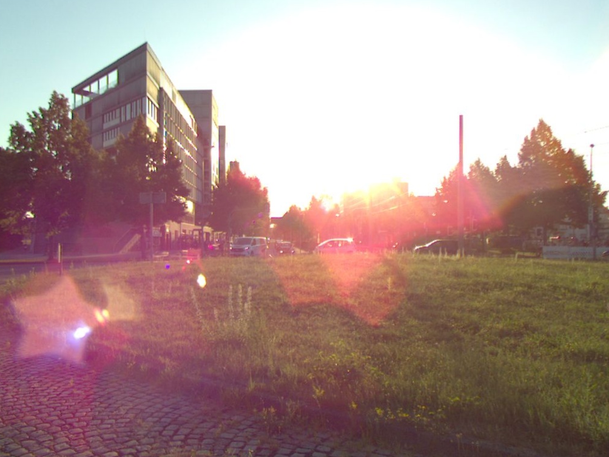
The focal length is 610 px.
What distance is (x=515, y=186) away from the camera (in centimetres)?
7227

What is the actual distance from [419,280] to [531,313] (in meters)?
5.51

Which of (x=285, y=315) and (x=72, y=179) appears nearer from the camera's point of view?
(x=285, y=315)

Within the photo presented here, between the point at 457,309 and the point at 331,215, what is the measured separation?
232ft

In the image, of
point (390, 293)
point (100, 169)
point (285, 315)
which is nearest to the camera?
point (285, 315)

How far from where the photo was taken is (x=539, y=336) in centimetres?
718

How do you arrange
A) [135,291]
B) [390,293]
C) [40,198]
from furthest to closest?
[40,198], [135,291], [390,293]

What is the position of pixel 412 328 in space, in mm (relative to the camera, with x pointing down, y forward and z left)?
(1248, 8051, -1367)

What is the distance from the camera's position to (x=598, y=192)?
71356 millimetres

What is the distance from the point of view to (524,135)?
73.7m

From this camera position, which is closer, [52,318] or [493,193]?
[52,318]

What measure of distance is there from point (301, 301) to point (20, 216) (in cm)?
4062

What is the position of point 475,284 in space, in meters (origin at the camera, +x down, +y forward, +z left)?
(1.15, 13.29, -3.54)

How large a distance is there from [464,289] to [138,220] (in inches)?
1670

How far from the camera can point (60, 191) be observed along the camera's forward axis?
4487 centimetres

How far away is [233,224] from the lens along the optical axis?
70324 millimetres

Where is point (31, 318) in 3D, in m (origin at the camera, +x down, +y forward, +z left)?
(1.36, 8.88, 4.21)

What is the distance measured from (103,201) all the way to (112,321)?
141 feet

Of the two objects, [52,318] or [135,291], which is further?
[135,291]

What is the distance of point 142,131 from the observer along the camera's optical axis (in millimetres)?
53886

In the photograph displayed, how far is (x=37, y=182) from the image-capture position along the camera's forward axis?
44.0 m

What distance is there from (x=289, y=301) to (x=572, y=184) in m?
65.7

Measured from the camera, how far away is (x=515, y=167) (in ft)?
238
